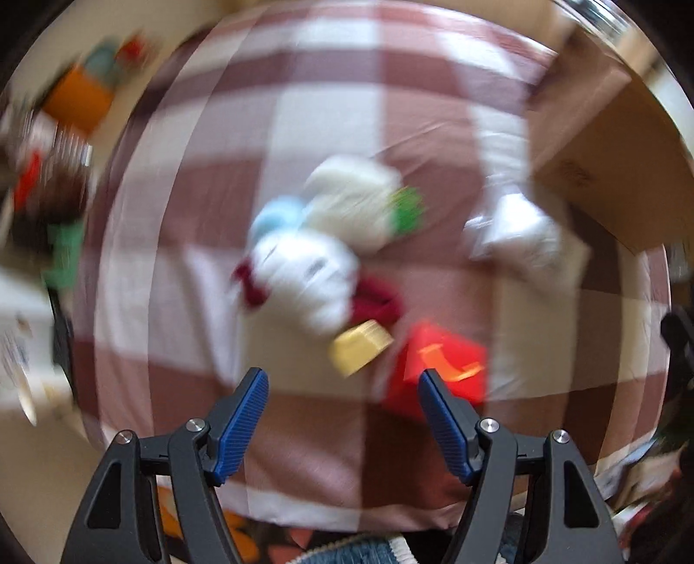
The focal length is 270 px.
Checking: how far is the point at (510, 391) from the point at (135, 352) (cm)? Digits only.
34.9

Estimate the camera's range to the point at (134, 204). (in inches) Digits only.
8.6

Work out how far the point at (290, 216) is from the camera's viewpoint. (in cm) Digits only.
17.5

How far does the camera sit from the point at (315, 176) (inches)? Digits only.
7.0

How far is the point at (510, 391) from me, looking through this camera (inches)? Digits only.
7.2

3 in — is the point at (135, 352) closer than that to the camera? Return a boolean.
False

